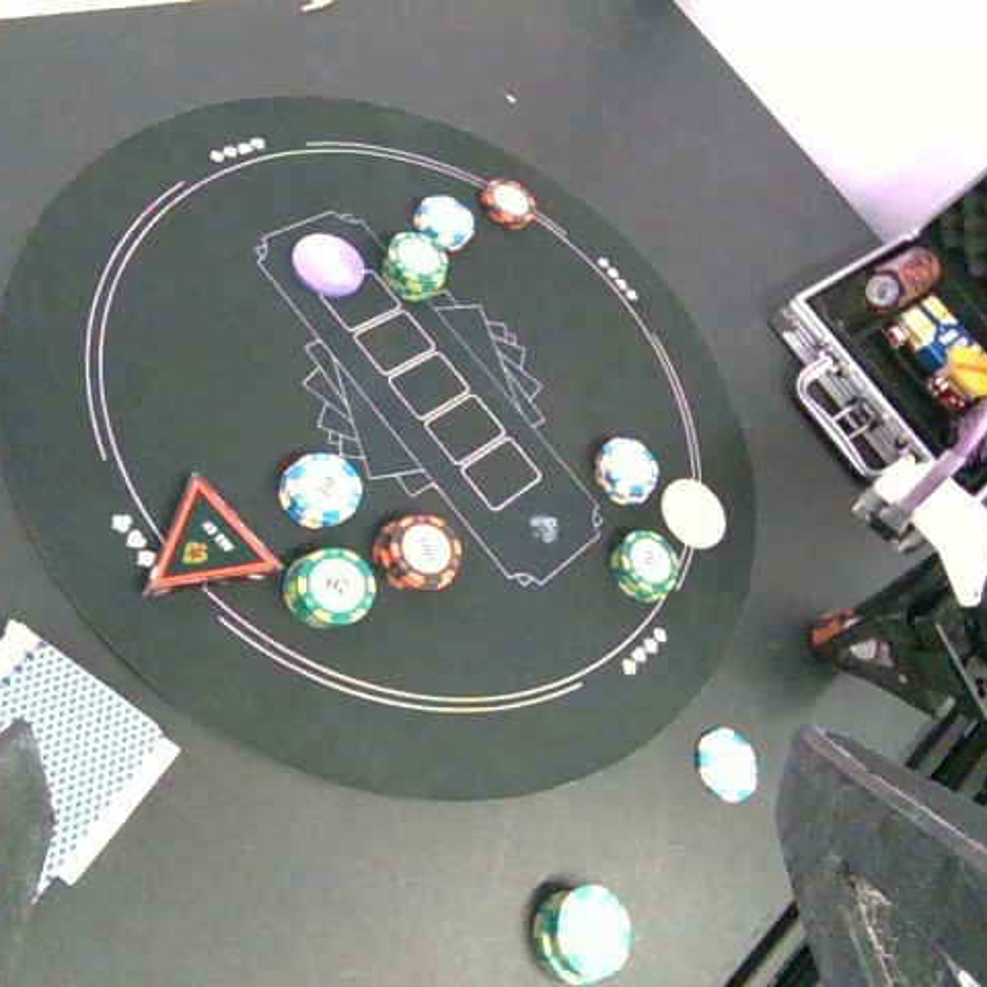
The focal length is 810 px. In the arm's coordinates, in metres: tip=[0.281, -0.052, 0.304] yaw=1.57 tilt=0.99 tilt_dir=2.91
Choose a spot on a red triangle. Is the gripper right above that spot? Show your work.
Red triangle: at (210, 545)
Spot straight below the gripper: (182, 891)
Error right in the picture ≈ -0.009 m, after correcting for the viewing angle (in raw pixels, the point is right of the landing spot)
Error up in the picture ≈ 0.154 m
Picture right, in the arm's axes = (cos(yaw), sin(yaw)) = (cos(1.57), sin(1.57)) = (0.001, 1.000)
Picture up, in the arm's axes = (-sin(yaw), cos(yaw)) = (-1.000, 0.001)
Move = error right · picture right + error up · picture up = -0.009 · (0.001, 1.000) + 0.154 · (-1.000, 0.001) = (-0.154, -0.009) m
New position = tip + move = (0.281, -0.052) + (-0.154, -0.009) = (0.127, -0.061) m
Length of the move = √((-0.154)² + (-0.009)²) = 0.154 m
Lined up (within 0.02 m)? 0.154 ≥ 0.02, so no
